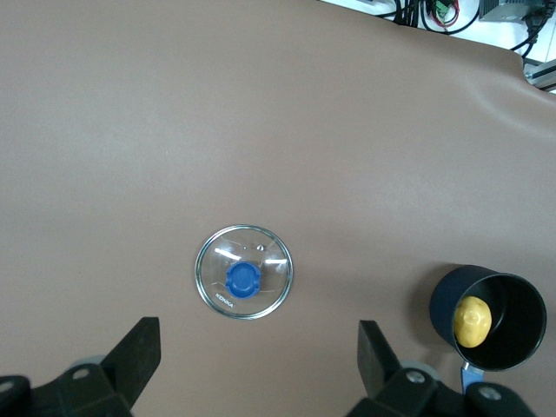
Given that the yellow potato seen at (473, 317) won't move, must the blue knob seen at (244, 275) go left or right to reach it?
right

Is the blue knob seen at (244, 275) more than 10 cm wide from edge to edge?
no

